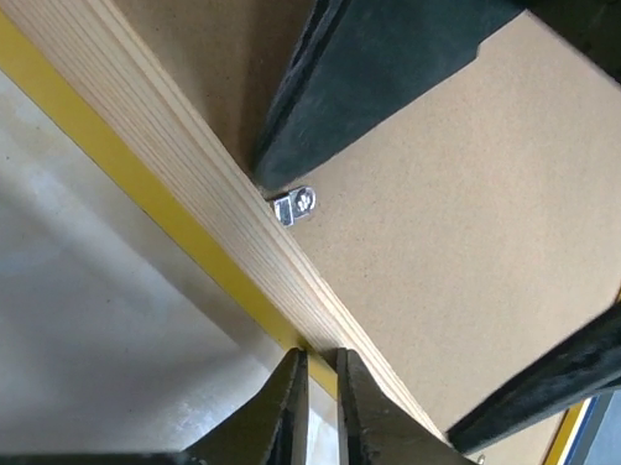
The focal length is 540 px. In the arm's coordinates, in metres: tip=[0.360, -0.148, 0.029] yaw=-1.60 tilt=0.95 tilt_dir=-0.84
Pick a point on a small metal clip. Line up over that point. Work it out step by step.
Small metal clip: at (292, 204)
Where the gripper would land: (321, 363)
Error right in the picture ≈ -0.007 m
Error up in the picture ≈ 0.045 m
Picture right, in the arm's axes = (cos(yaw), sin(yaw)) = (cos(-1.60), sin(-1.60)) = (-0.029, -1.000)
Picture up, in the arm's axes = (-sin(yaw), cos(yaw)) = (1.000, -0.029)
Move = error right × picture right + error up × picture up = -0.007 × (-0.029, -1.000) + 0.045 × (1.000, -0.029) = (0.045, 0.006) m
Target = tip + move = (0.360, -0.148) + (0.045, 0.006) = (0.405, -0.142) m
Length of the move = √(0.045² + 0.006²) = 0.045 m
Lined up before the move (within 0.02 m)? 0.045 ≥ 0.02, so no
